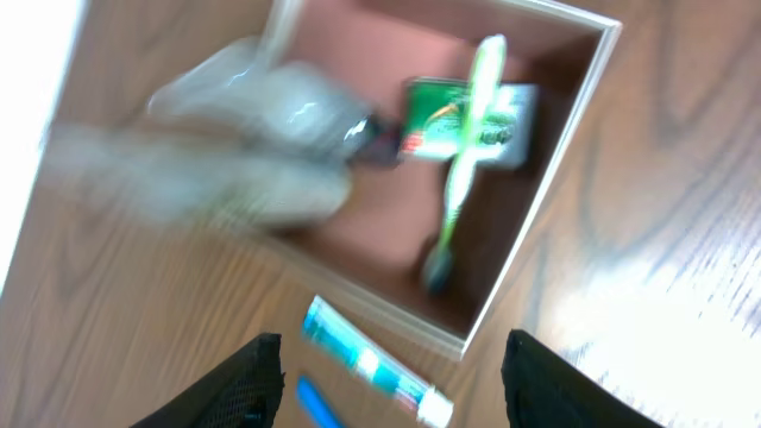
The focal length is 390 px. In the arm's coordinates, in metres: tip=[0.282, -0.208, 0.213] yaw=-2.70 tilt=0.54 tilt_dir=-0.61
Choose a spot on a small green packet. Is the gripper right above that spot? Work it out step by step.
Small green packet: at (436, 95)
Spot straight below the gripper: (462, 260)
Offset right in the picture ≈ -0.016 m
Offset up in the picture ≈ 0.123 m
Picture right, in the arm's axes = (cos(yaw), sin(yaw)) = (cos(-2.70), sin(-2.70)) = (-0.904, -0.427)
Picture up, in the arm's axes = (-sin(yaw), cos(yaw)) = (0.427, -0.904)
Move = offset right × picture right + offset up × picture up = -0.016 × (-0.904, -0.427) + 0.123 × (0.427, -0.904) = (0.067, -0.104) m
New position = tip + move = (0.282, -0.208) + (0.067, -0.104) = (0.349, -0.312) m
Distance to move = √(0.067² + (-0.104)²) = 0.124 m
Lined up (within 0.02 m)? 0.124 ≥ 0.02, so no
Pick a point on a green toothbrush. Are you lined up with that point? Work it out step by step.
Green toothbrush: at (488, 65)
Spot straight below the gripper: (462, 260)
Offset right in the picture ≈ 0.021 m
Offset up in the picture ≈ 0.135 m
Picture right, in the arm's axes = (cos(yaw), sin(yaw)) = (cos(-2.70), sin(-2.70)) = (-0.904, -0.427)
Picture up, in the arm's axes = (-sin(yaw), cos(yaw)) = (0.427, -0.904)
Move = offset right × picture right + offset up × picture up = 0.021 × (-0.904, -0.427) + 0.135 × (0.427, -0.904) = (0.039, -0.131) m
New position = tip + move = (0.282, -0.208) + (0.039, -0.131) = (0.321, -0.339) m
Distance to move = √(0.039² + (-0.131)²) = 0.137 m
Lined up (within 0.02 m)? 0.137 ≥ 0.02, so no
